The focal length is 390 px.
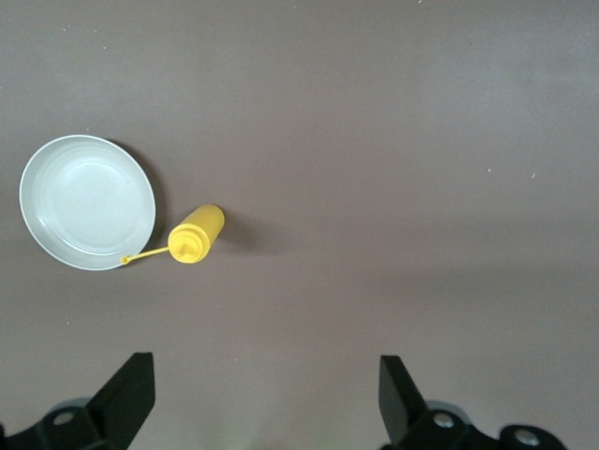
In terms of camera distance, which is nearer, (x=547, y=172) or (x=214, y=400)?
(x=547, y=172)

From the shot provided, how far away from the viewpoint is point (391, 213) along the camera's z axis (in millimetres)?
569

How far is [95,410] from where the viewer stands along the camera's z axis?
113mm

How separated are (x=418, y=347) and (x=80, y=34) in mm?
679

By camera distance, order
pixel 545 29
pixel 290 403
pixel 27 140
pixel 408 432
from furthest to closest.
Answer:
pixel 290 403 > pixel 27 140 > pixel 545 29 > pixel 408 432

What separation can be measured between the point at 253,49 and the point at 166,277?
360 mm

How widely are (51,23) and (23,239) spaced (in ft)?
1.047

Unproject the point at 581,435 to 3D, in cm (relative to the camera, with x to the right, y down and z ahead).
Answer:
(47.4, 35.4, 65.0)

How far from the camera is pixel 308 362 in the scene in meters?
0.626

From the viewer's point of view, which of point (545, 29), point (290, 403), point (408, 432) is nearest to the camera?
point (408, 432)

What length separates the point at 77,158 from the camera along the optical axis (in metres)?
0.550

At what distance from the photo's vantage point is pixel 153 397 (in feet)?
0.494

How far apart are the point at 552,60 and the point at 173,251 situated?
554mm

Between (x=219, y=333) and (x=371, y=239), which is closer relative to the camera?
(x=371, y=239)

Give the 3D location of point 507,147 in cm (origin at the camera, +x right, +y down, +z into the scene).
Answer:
(29.6, -11.0, 54.7)

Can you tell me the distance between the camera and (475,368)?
62.5 centimetres

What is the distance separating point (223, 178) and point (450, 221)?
34.0 centimetres

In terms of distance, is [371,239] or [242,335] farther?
[242,335]

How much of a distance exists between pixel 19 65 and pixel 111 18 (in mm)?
149

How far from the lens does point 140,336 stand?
62.1 cm

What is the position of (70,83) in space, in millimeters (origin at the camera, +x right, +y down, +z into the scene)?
(-323, -200, 535)

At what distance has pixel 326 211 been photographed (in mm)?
569

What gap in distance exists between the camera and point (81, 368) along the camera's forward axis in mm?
636
